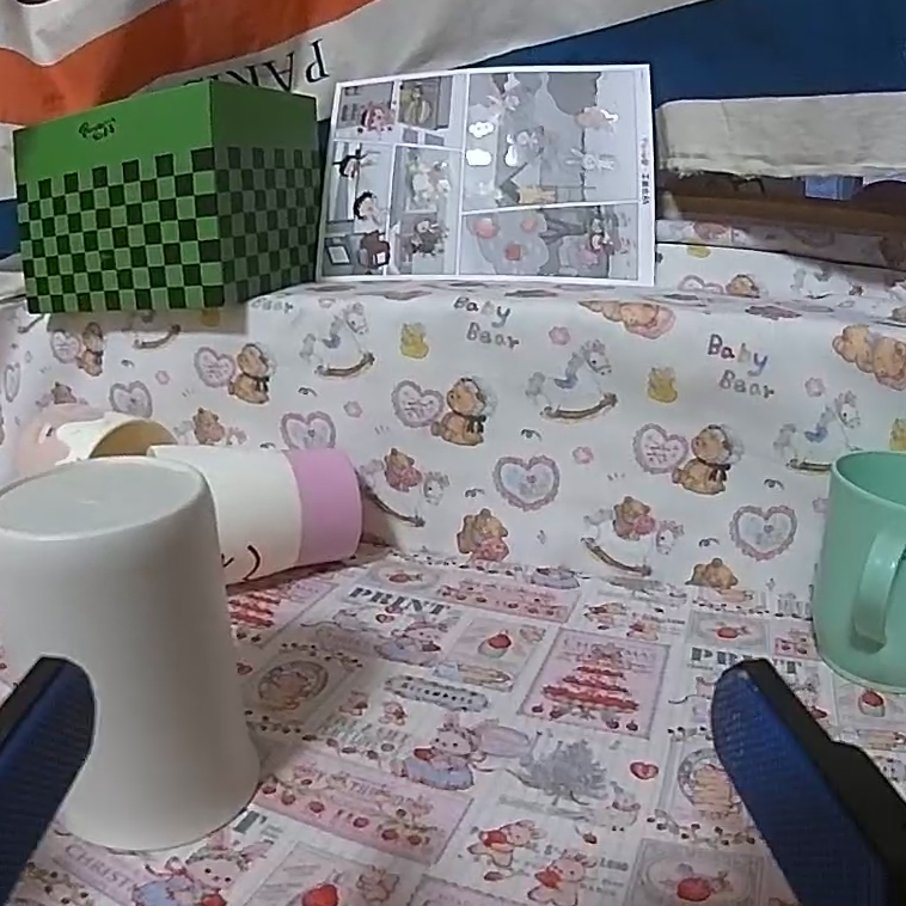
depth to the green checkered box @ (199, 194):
0.380 m.
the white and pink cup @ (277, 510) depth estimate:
0.364 m.
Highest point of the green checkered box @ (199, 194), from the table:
0.260 m.
